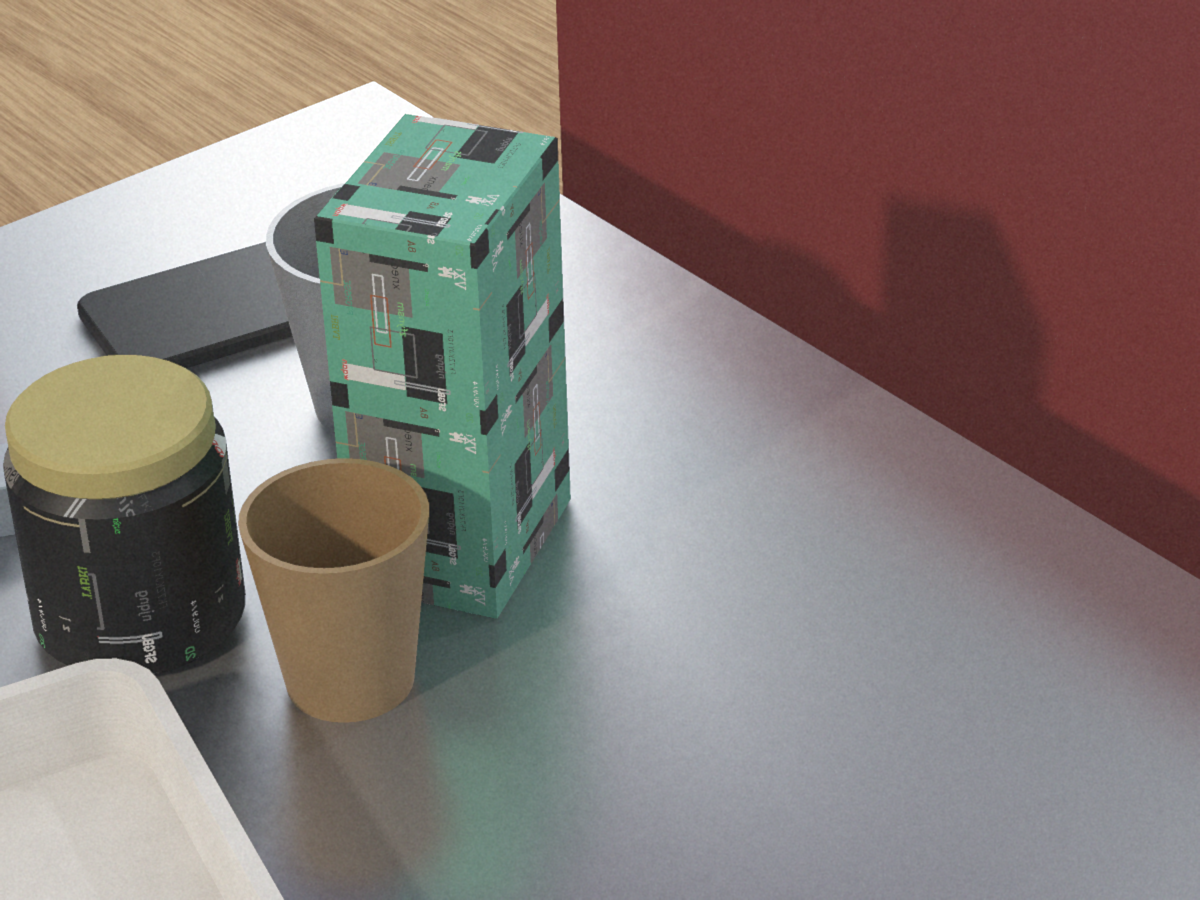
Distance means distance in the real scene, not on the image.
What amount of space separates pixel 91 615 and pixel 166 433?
0.254 ft

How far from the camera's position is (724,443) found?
116.2cm

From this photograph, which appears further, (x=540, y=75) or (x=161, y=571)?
(x=540, y=75)

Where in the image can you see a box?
(454,342)

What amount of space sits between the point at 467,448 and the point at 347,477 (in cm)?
4.7

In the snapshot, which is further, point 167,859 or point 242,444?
point 242,444

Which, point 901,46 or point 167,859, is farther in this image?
point 901,46

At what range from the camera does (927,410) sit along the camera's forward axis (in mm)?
1394

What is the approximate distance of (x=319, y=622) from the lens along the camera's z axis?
98.4cm

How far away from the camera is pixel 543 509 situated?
1098 millimetres

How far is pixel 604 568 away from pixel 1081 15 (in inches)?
13.18

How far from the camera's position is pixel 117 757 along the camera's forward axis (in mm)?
1004

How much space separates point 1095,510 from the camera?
1321 millimetres

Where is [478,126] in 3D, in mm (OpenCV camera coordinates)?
(-46, -124, 1038)

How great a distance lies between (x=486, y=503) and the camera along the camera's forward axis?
103.6cm

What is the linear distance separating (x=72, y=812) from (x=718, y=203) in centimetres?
60.9

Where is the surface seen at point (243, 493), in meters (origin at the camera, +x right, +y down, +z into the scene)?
(-0.150, 0.018, 1.141)

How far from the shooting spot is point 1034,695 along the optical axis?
102.5 centimetres
